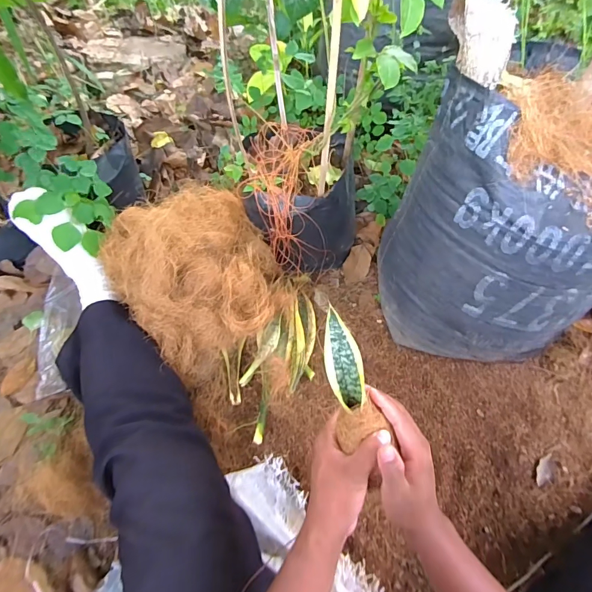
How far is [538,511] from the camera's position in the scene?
0.603 meters

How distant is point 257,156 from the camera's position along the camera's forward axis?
2.339ft

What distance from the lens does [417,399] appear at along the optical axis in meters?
0.698

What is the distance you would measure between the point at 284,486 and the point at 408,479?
0.277m

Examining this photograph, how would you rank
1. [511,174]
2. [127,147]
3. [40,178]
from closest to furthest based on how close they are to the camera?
1. [511,174]
2. [40,178]
3. [127,147]

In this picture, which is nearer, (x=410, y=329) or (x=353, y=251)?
(x=410, y=329)

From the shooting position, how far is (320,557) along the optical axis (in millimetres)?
375

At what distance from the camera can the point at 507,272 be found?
54.2cm

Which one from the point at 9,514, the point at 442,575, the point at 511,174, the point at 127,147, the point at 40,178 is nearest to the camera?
the point at 442,575

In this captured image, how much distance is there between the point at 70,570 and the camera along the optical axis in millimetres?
546

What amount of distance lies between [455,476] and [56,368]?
2.286ft

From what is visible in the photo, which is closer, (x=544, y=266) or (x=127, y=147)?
(x=544, y=266)

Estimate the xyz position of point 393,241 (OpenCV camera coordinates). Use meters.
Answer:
(0.177, -0.099, 0.705)

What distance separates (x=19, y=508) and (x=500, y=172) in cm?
81.3

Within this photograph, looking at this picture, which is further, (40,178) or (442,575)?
(40,178)

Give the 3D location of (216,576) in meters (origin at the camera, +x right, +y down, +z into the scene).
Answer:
(-0.090, 0.318, 0.439)

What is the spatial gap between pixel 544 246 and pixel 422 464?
318 millimetres

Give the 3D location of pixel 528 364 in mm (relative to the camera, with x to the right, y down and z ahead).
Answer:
(433, 128, 720)

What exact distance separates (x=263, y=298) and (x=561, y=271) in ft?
1.442

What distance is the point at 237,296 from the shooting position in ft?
2.112

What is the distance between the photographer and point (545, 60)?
644 mm

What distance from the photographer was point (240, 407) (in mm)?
668

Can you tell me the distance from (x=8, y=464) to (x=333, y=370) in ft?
1.794
